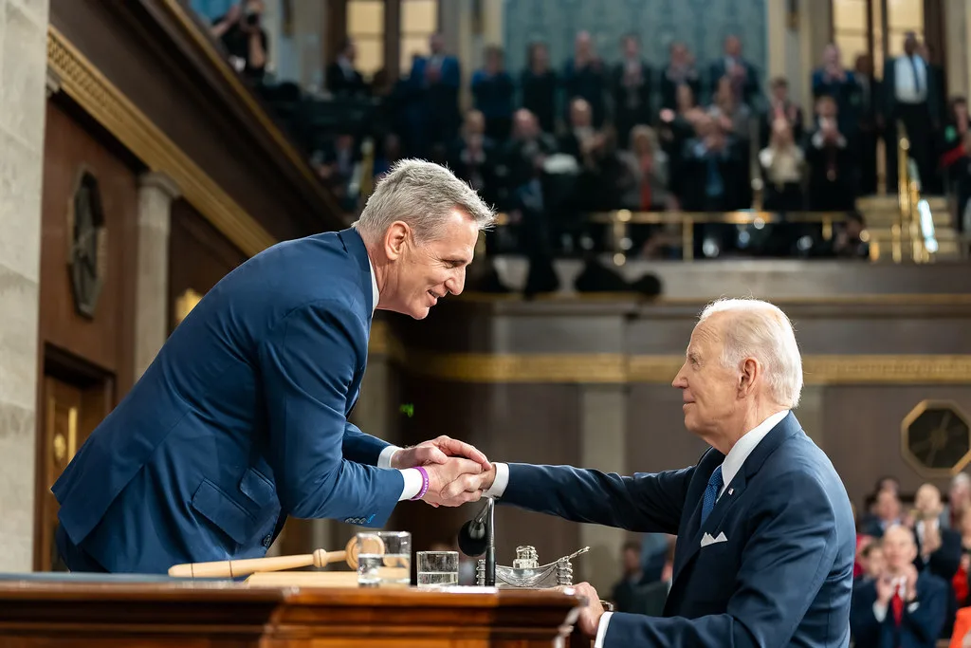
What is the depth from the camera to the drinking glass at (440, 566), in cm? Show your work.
Edges: (416, 569), (458, 569)
Physical span across the view: about 7.9 cm
Apparent span = 458 - 416 = 42 px
Focal length: about 2830 px
Depth = focal length * physical span / apparent span = 2830 * 7.9 / 42 = 532.3 cm
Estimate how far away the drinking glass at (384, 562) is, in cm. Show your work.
Edges: (357, 559), (411, 559)
Physical span across the view: about 9.3 cm
Apparent span = 411 - 357 = 54 px
Depth = focal length * physical span / apparent span = 2830 * 9.3 / 54 = 487.4 cm
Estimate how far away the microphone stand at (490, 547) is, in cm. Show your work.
Edges: (492, 499), (489, 586)
Physical span across the view: about 19.8 cm
Apparent span = sqrt((492 - 489)^2 + (586 - 499)^2) = 87 px
Depth = focal length * physical span / apparent span = 2830 * 19.8 / 87 = 644.1 cm
